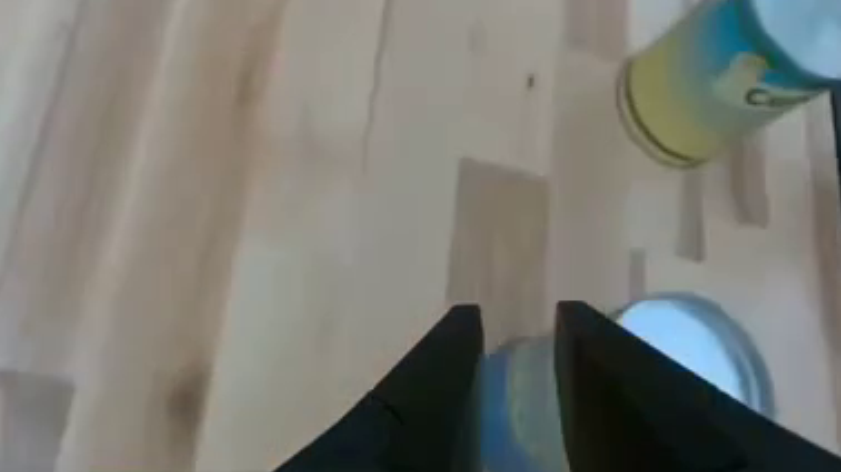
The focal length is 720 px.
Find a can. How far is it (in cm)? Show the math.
Pixel: (768, 45)
Edge pixels: (699, 6), (789, 108)
Size in the image = √((789 - 699)² + (108 - 6)²) = 136 px
True size ≈ 5.8 cm
Depth = focal length · true size / size in the image = 720 · 5.8 / 136 = 30.7 cm
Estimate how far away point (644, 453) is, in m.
0.07
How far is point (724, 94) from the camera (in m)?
0.32
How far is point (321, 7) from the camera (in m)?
0.33
